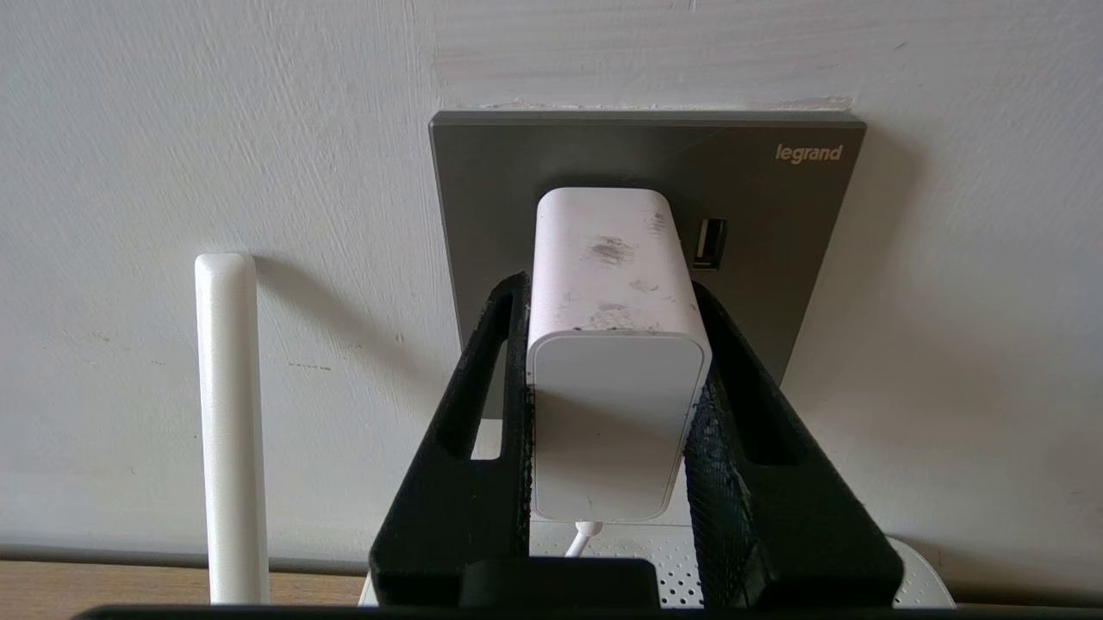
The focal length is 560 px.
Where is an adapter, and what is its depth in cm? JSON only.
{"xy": [613, 361], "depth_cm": 9.2}
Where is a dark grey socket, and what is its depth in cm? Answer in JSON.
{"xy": [776, 258], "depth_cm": 13.0}
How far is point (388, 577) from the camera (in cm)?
6.6
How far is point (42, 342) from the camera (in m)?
0.178
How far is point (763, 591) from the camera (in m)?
0.066
